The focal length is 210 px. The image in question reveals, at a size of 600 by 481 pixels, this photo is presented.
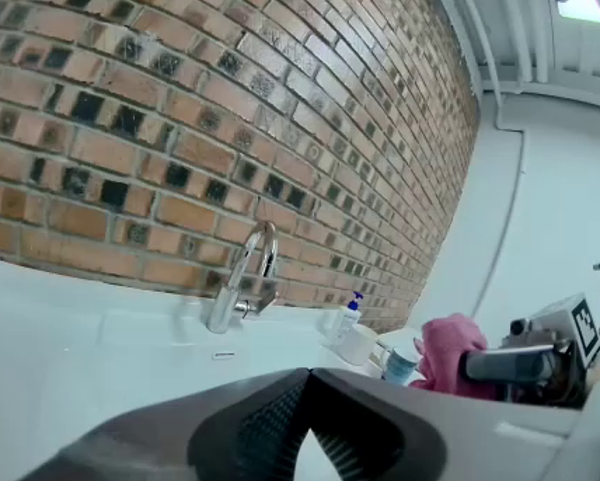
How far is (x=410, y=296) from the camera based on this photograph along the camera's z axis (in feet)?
3.921

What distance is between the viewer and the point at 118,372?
0.222 m

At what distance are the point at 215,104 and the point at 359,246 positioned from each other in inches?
23.55

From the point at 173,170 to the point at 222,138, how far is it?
114 millimetres

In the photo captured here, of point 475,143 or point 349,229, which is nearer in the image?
point 349,229

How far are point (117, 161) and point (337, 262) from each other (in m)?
0.627

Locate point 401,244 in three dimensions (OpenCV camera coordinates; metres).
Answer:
(0.468, 0.015, 0.919)

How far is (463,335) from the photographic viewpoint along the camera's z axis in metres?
0.152

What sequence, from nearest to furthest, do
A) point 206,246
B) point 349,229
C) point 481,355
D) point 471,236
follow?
point 481,355 → point 206,246 → point 349,229 → point 471,236

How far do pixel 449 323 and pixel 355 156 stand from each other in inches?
21.34

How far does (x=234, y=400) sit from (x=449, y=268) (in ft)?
4.822

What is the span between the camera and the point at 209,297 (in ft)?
1.509

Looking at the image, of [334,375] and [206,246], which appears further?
[206,246]

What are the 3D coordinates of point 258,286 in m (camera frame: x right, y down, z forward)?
(-0.108, 0.121, 0.537)

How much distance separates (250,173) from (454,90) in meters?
1.243

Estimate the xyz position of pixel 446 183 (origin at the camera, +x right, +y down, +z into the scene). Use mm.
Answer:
(832, -342, 1058)

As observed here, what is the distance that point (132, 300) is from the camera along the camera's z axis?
33.4cm

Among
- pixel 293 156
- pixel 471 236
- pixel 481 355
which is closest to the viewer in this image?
pixel 481 355

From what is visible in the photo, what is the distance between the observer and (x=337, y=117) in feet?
1.712

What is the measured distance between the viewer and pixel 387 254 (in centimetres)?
86.6

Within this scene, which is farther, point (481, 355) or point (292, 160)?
point (292, 160)

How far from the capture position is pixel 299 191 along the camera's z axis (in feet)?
1.728

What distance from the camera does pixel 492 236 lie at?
1049 mm
